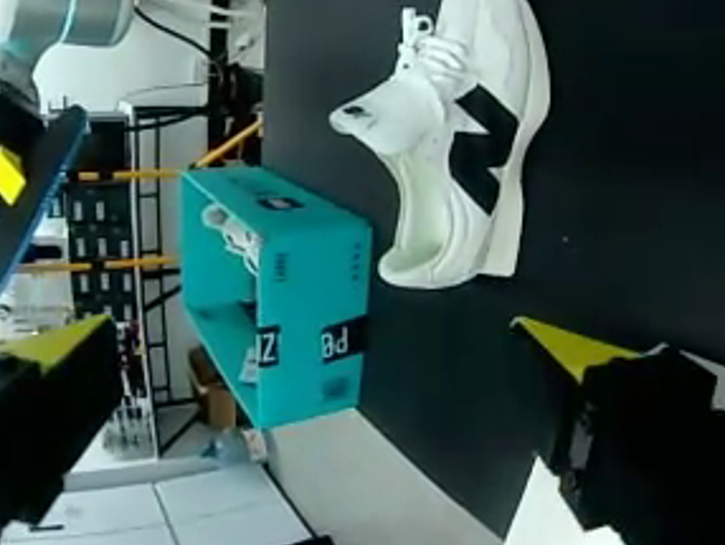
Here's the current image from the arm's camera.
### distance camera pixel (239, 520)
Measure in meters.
3.05

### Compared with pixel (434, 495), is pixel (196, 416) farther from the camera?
yes

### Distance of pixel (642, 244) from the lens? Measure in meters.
0.37

